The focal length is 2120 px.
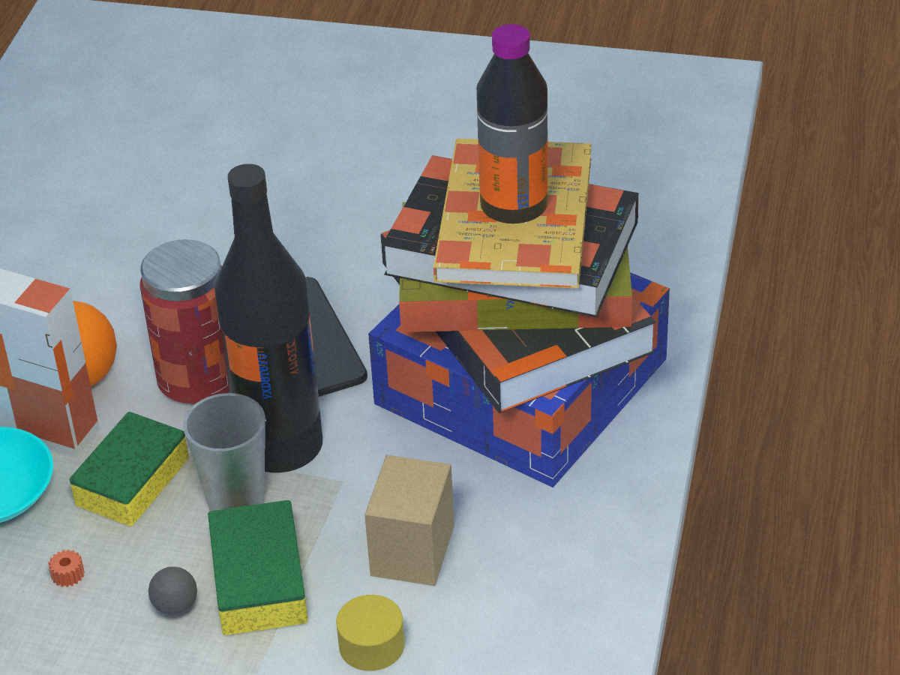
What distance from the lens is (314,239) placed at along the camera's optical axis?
2091 mm

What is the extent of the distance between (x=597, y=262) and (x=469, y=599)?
298mm

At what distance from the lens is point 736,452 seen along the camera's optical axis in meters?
2.705

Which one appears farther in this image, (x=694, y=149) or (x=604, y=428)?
(x=694, y=149)

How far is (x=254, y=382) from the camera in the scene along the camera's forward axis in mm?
1784

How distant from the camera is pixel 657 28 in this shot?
11.189 ft

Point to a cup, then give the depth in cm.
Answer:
[228,449], 174.0 cm

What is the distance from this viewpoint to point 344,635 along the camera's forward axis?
5.502 feet

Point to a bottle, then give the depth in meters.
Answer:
[268,327], 1.741 meters

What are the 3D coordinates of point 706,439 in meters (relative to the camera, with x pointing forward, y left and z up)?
(2.725, -0.331, -0.131)

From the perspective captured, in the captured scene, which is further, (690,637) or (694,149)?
(690,637)

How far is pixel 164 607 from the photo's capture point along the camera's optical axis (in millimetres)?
1718

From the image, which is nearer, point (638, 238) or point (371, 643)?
point (371, 643)

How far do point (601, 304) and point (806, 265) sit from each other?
1.261 m

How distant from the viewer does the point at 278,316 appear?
1.737m

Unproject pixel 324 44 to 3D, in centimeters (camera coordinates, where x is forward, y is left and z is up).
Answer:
(233.8, 13.9, 32.3)

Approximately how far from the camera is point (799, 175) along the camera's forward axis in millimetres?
3117

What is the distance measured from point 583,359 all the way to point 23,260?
0.616 metres

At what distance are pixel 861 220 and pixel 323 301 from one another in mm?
1255
